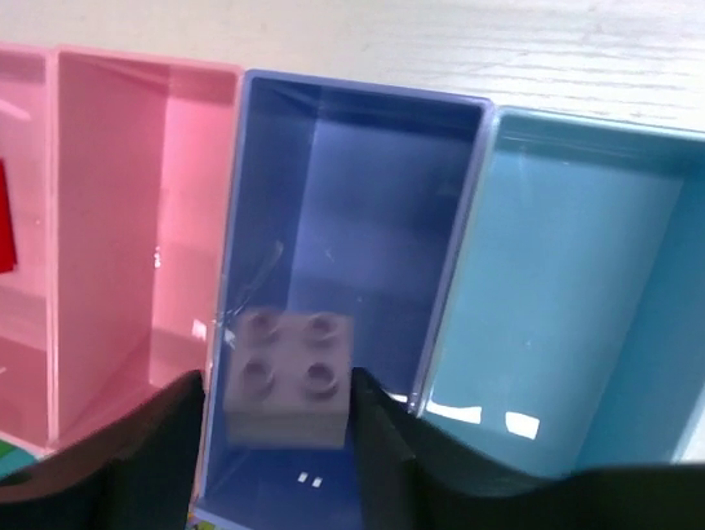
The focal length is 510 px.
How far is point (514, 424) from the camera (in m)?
0.226
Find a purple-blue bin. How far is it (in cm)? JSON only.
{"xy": [357, 173], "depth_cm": 22.1}
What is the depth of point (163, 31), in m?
0.236
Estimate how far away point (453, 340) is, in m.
0.225
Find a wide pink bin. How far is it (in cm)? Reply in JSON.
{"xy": [115, 145], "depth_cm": 21.5}
